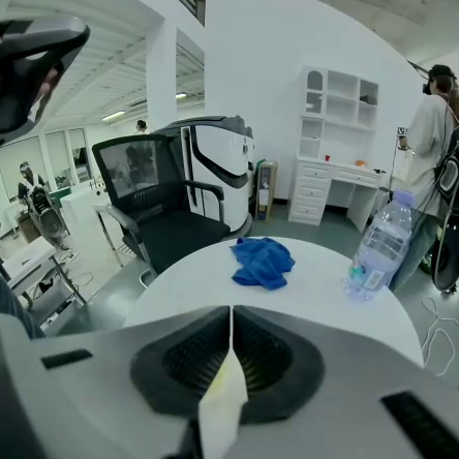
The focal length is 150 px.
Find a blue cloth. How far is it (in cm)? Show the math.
Position in the image: (265, 258)
Endpoints: (241, 263), (294, 263)
Size in the image = 294 - 241 = 53 px
Actual size ~ 10.1 cm
Distance from the camera = focal length * actual size / size in the image = 150 * 10.1 / 53 = 28.6 cm
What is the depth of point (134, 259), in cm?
134.2
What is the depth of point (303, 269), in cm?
29.8
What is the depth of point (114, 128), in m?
4.116
